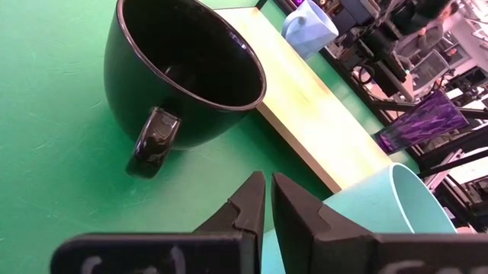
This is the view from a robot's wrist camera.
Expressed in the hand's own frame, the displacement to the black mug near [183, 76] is 6.8 centimetres to the left, 3.2 centimetres up and 13.5 centimetres forward.
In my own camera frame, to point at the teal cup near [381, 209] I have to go down.
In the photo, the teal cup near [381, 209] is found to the right of the gripper.
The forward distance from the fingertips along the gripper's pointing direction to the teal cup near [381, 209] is 1.5 centimetres.
